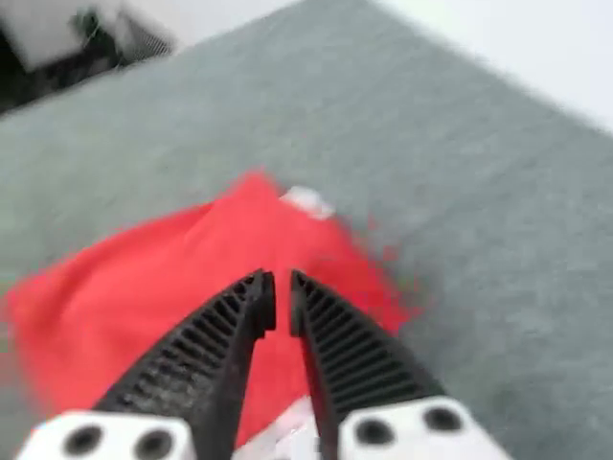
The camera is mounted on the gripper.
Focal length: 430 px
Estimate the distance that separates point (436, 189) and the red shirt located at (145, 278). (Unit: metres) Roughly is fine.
Around 0.21 metres.
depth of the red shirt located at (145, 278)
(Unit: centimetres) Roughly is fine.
Close to 26 centimetres.
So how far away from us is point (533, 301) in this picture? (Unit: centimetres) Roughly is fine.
It's about 27 centimetres away.
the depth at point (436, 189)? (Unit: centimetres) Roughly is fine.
Roughly 32 centimetres.
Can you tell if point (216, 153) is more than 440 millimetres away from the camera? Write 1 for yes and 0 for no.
0
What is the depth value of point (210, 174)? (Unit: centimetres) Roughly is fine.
Maybe 33 centimetres.
